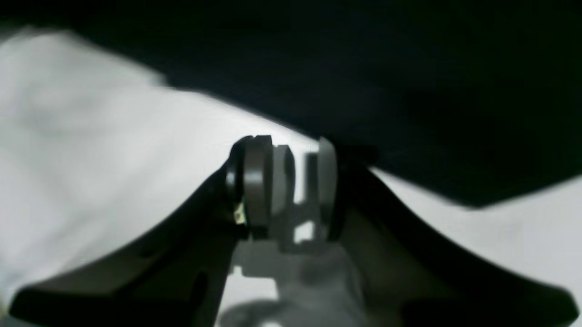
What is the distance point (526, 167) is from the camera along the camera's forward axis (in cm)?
14.1

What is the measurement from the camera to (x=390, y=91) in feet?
0.48

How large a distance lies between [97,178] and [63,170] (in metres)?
0.03

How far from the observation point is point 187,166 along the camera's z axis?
0.613 ft

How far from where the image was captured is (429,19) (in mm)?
146

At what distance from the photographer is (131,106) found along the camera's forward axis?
18.9cm

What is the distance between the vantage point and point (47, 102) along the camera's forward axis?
199 mm

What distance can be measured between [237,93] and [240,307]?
0.15 meters

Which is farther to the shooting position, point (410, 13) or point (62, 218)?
point (62, 218)

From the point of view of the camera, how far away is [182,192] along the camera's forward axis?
188 mm

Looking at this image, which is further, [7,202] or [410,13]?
[7,202]

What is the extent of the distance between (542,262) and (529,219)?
0.094 ft

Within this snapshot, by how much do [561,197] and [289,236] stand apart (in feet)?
0.57

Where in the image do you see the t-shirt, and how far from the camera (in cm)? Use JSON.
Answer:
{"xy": [408, 68], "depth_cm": 14.5}

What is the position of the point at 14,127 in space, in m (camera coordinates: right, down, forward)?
(-0.231, -0.030, 0.203)

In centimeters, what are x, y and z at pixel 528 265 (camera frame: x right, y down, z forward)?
(15.1, 6.5, 15.6)

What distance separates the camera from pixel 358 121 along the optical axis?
0.15 m
